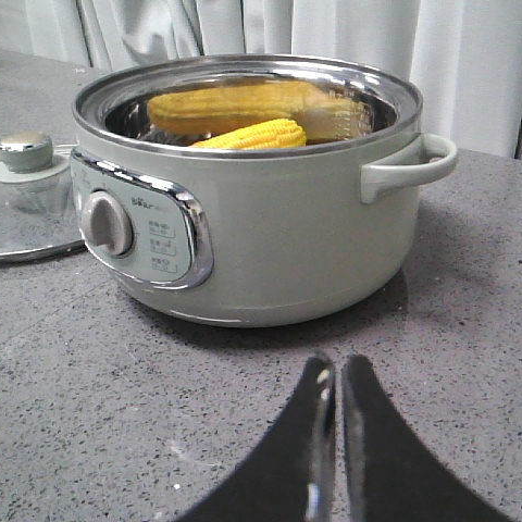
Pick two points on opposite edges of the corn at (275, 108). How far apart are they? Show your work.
Real size ≈ 17.3 cm
Opposite edges: (148, 102), (365, 113)
Size in the image = √((365 - 148)² + (113 - 102)²) = 217 px
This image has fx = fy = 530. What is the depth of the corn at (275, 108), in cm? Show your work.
Depth = focal length × real size / size in the image = 530 × 17.3 / 217 = 42.3 cm
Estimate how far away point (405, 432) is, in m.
0.081
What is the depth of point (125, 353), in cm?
34.1
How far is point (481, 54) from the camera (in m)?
0.598
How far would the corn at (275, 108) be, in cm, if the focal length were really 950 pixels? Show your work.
Depth = focal length × real size / size in the image = 950 × 17.3 / 217 = 75.7 cm
